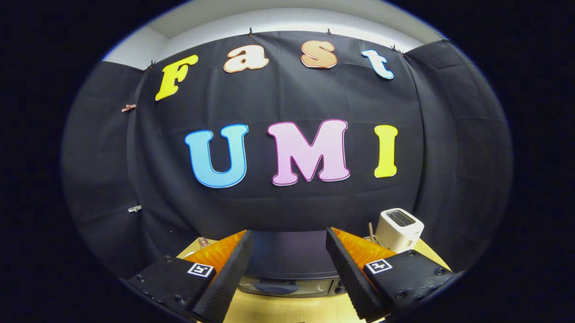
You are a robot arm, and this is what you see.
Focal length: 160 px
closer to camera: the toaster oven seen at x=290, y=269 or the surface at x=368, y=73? The toaster oven seen at x=290, y=269
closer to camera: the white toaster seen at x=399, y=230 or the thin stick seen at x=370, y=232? The white toaster
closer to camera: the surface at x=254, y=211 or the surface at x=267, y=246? The surface at x=267, y=246
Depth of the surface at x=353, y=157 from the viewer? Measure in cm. About 68.7 centimeters
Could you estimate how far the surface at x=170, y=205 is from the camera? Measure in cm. About 68.1 centimeters
